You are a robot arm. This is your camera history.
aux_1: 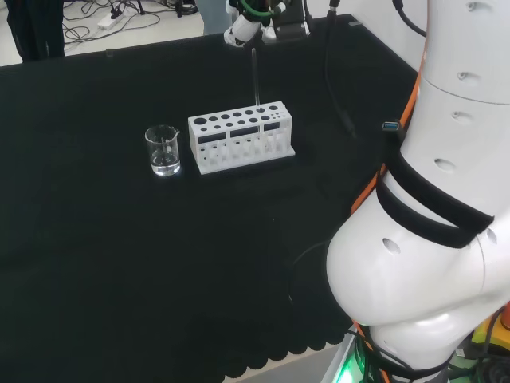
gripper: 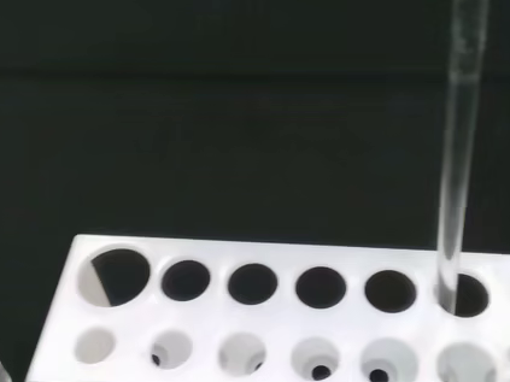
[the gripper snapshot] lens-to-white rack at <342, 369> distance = 27.8 cm
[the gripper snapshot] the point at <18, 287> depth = 42.1 cm
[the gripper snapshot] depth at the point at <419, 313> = 29.0 cm
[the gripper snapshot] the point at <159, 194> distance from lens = 45.7 cm
